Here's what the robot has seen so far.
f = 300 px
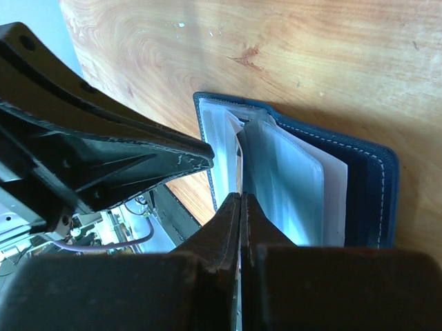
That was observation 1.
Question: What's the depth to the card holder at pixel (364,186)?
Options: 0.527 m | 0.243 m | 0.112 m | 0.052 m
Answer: 0.112 m

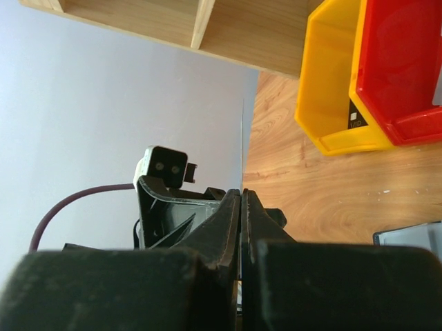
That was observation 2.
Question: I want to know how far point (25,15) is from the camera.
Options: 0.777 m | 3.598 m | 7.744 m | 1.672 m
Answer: 0.777 m

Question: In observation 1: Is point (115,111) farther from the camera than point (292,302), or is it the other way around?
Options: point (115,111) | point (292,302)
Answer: point (115,111)

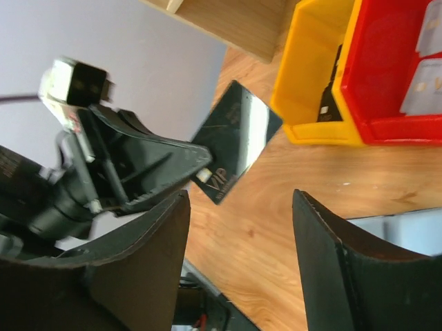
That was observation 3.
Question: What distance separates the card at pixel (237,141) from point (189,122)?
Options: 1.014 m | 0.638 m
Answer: 0.638 m

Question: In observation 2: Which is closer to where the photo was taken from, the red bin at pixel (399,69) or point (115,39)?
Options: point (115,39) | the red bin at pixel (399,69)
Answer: the red bin at pixel (399,69)

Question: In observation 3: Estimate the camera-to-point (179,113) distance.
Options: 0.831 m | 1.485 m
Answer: 0.831 m

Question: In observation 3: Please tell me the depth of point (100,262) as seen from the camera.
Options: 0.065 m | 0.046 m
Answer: 0.065 m

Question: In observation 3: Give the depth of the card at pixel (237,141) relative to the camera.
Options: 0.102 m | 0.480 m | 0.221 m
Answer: 0.221 m

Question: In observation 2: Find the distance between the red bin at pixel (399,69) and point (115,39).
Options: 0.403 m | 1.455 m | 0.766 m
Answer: 0.766 m

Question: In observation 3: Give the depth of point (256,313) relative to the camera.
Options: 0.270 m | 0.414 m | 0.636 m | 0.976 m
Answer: 0.414 m

